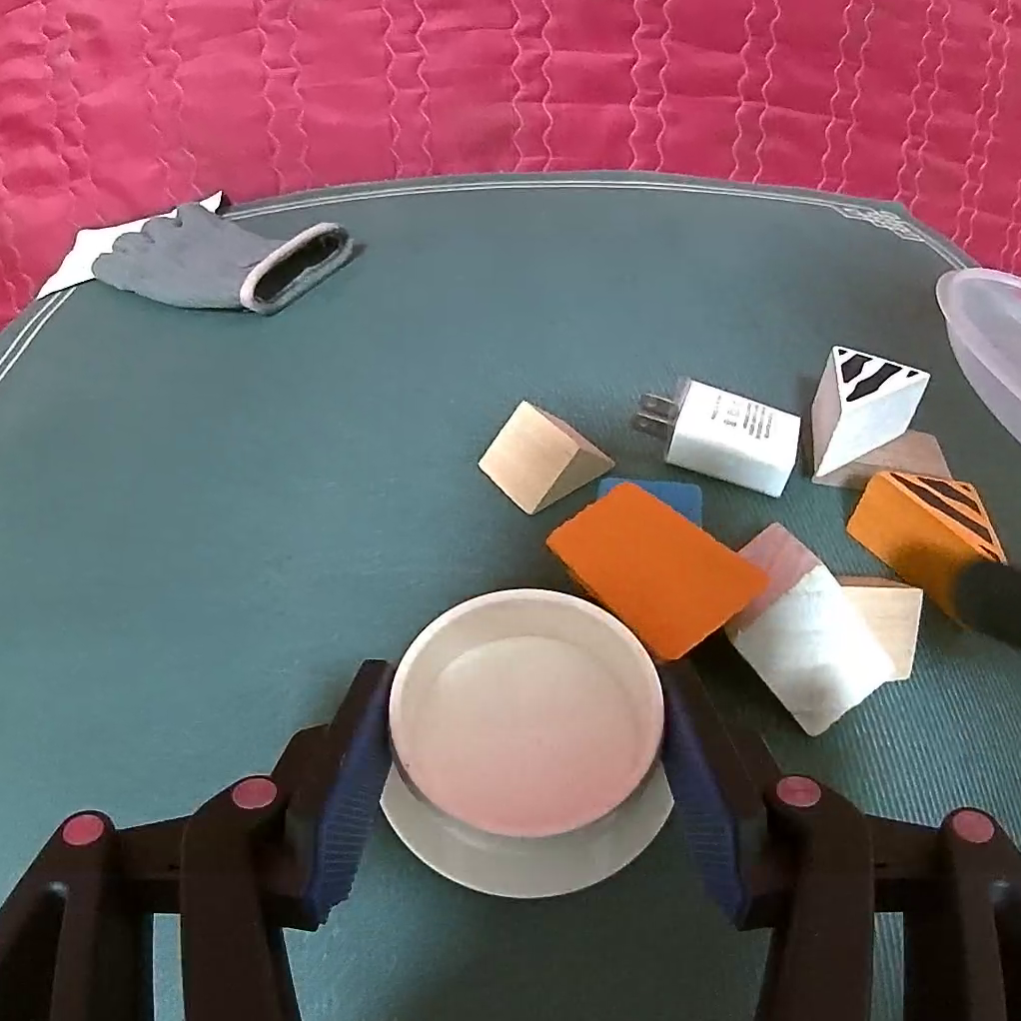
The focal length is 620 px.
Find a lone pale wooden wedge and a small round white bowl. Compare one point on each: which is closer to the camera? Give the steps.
Lone pale wooden wedge: pixel (543, 456), depth ≈ 19.6 cm
Small round white bowl: pixel (529, 711), depth ≈ 10.8 cm
Comparison: 10.8 < 19.6
Closer to the camera: small round white bowl
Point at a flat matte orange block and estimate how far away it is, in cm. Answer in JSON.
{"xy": [650, 581], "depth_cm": 14.4}
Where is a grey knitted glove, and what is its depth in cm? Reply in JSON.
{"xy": [228, 270], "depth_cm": 29.1}
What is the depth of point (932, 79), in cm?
40.4
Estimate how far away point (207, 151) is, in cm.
39.1
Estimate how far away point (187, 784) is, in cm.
13.0
